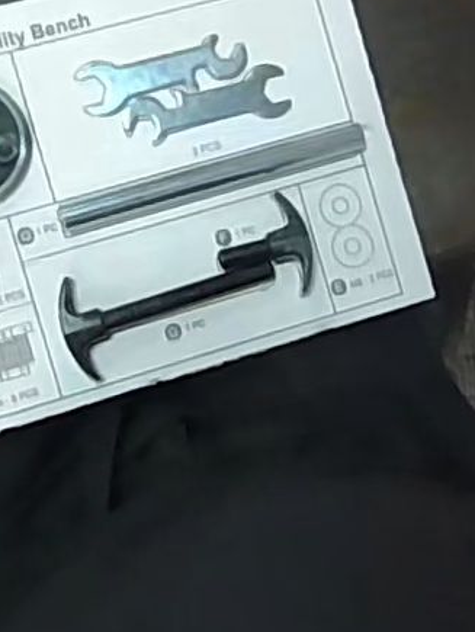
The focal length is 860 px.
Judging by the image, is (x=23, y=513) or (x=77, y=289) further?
(x=23, y=513)

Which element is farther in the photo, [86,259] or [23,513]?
[23,513]

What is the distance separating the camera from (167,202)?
0.49 metres

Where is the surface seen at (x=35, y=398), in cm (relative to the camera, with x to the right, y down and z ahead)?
(-11.1, 4.5, 47.5)

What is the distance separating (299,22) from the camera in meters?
0.49

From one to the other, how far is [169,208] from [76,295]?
7.2cm

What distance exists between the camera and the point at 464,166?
50.7 centimetres

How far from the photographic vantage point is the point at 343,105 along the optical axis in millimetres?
492

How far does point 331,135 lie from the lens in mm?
492

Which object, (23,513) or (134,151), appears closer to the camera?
(134,151)

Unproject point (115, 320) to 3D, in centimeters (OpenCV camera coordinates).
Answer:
(-6.8, 0.2, 47.5)

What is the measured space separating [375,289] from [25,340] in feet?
0.66

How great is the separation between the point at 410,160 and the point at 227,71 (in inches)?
4.68

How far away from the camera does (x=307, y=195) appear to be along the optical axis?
1.611ft

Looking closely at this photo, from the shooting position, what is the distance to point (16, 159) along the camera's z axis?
47.0cm

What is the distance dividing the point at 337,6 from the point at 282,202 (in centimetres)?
11.9

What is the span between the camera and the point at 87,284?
0.48 meters

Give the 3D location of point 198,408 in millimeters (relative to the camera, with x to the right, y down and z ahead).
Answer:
(-24, 57, 533)

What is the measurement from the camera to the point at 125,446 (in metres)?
0.51

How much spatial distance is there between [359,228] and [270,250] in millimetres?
56

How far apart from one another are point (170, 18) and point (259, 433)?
0.803 feet
